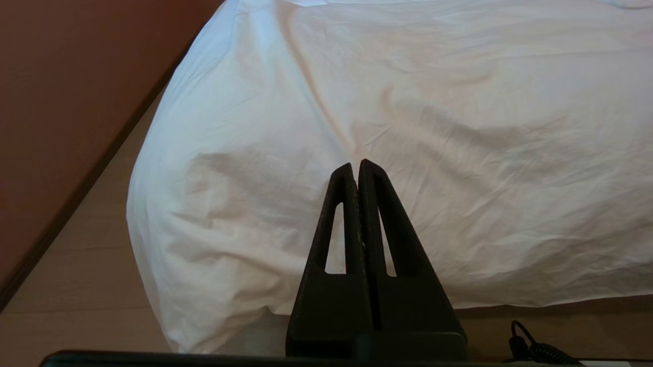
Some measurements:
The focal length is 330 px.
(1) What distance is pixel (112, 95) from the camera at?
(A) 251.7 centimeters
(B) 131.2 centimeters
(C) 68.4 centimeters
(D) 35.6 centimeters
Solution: B
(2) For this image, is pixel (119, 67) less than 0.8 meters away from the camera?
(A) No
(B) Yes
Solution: A
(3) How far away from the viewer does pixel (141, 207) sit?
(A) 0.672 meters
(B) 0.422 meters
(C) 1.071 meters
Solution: B
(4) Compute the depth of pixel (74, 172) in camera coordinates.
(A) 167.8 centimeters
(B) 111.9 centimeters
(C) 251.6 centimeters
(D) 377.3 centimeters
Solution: B
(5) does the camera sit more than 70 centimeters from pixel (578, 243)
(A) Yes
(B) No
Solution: B
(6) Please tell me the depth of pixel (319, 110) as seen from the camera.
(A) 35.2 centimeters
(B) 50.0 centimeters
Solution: A
